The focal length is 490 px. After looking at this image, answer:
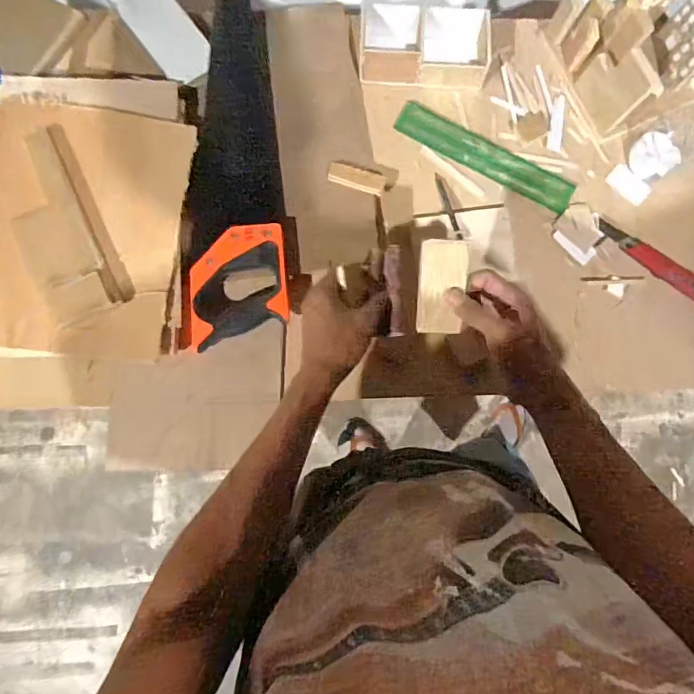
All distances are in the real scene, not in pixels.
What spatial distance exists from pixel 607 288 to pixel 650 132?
21.2cm

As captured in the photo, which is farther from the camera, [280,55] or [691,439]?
[691,439]

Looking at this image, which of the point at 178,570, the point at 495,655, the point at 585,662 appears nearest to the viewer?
the point at 585,662

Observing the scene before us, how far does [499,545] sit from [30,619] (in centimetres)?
139.3

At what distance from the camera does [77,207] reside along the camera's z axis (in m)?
0.55

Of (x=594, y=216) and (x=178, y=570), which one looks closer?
(x=178, y=570)

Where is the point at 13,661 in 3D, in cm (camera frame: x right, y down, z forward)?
(-77.7, 73.6, 130.0)

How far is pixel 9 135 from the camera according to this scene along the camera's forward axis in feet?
1.78

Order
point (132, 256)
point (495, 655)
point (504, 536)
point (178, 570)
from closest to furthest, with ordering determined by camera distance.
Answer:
point (495, 655) → point (504, 536) → point (178, 570) → point (132, 256)

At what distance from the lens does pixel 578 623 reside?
244mm

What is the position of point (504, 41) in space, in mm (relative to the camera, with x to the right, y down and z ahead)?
(220, -422, 632)

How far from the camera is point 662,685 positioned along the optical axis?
0.660ft

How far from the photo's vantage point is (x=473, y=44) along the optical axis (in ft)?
2.04

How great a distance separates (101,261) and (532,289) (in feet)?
1.66

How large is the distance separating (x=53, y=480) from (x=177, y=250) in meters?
0.97

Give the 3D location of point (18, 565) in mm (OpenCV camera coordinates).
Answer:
(-772, 513, 1294)

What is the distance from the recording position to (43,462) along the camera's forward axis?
1285 millimetres

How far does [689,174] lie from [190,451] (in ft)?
2.40

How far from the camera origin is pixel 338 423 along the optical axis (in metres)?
1.28

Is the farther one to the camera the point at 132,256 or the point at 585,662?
the point at 132,256

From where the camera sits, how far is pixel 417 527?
1.165 ft

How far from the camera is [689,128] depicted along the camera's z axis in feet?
1.96

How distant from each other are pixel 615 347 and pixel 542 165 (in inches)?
10.11
